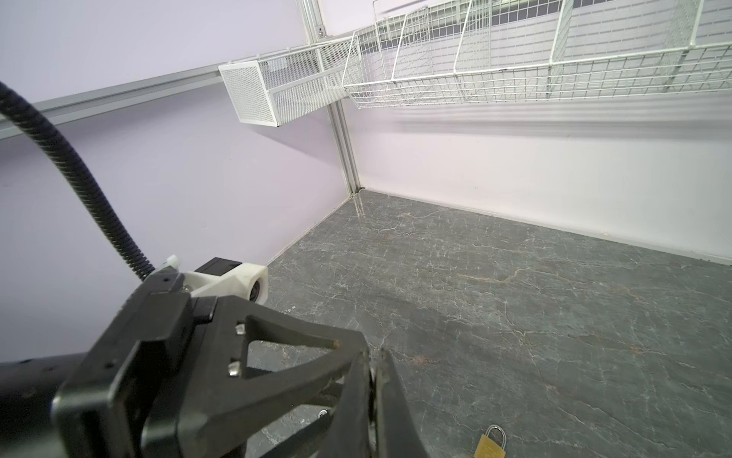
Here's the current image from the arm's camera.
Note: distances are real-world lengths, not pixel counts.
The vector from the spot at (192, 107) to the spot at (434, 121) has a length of twenty inches.
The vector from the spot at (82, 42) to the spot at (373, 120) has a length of twenty-two inches.
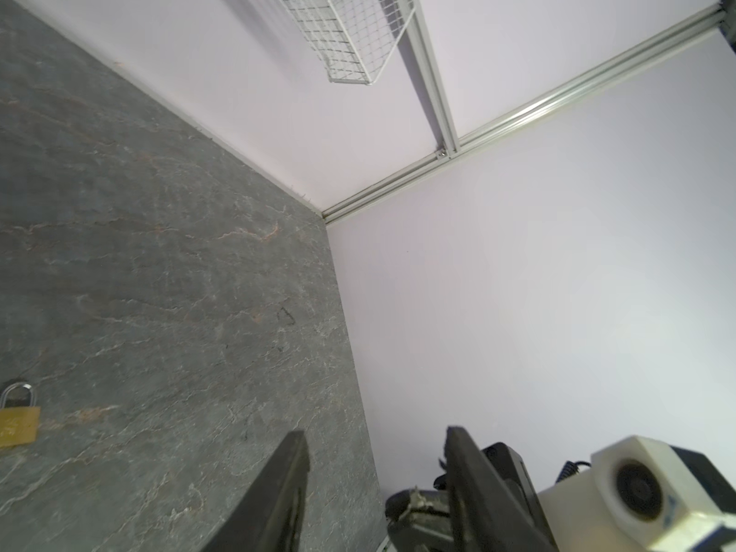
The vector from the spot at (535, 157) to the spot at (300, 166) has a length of twenty-two inches.
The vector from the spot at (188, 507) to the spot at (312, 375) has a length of eleven inches.
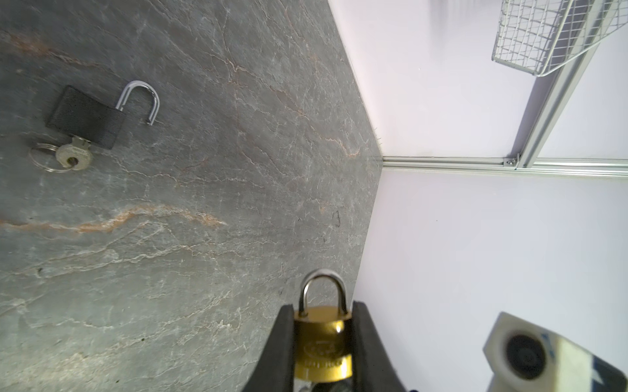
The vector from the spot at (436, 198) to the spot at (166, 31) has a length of twenty-nine inches.
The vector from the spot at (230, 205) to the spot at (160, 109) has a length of four inches.
